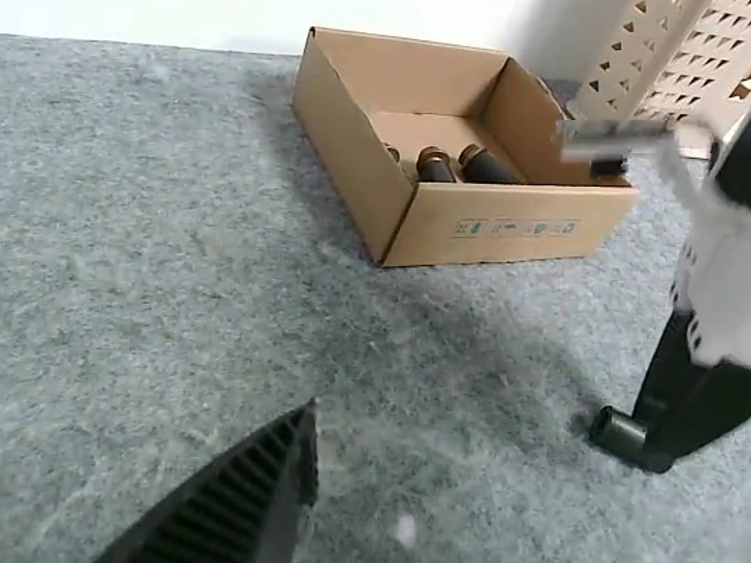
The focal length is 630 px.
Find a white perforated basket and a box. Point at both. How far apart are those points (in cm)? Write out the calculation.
White perforated basket: at (691, 49), depth ≈ 44.9 cm
Box: at (369, 91), depth ≈ 41.2 cm
Gap across the image ≈ 23.4 cm
Depth gap = 44.9 - 41.2 = 3.7 cm
Straight-line distance = √(gap across the image² + depth gap²) = √(23.4² + 3.7²) = 23.7 cm
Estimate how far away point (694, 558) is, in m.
0.257
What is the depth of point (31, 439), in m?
0.207
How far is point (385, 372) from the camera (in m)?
0.273
